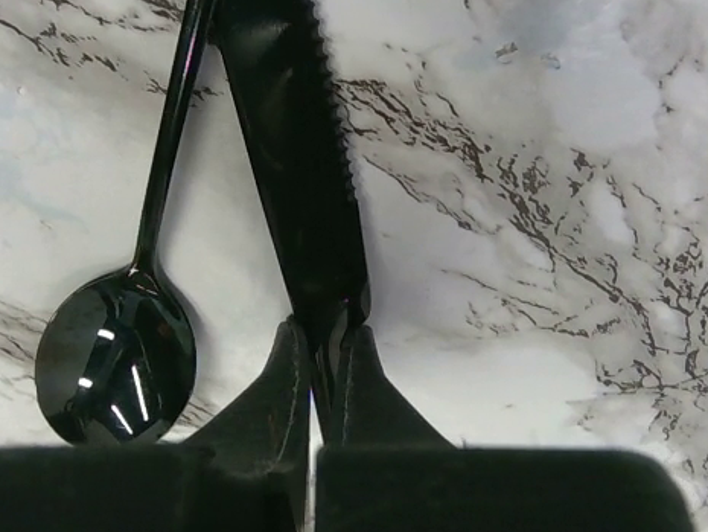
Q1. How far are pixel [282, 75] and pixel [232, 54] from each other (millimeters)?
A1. 9 millimeters

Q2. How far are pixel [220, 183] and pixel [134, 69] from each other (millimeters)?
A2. 28 millimeters

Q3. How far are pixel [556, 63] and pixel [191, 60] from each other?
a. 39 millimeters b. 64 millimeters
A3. b

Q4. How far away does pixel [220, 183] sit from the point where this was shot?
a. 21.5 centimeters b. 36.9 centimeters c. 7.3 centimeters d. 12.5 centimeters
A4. d

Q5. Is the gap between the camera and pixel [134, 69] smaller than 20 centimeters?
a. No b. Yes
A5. b

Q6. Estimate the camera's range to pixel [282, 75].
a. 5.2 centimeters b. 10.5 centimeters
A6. b

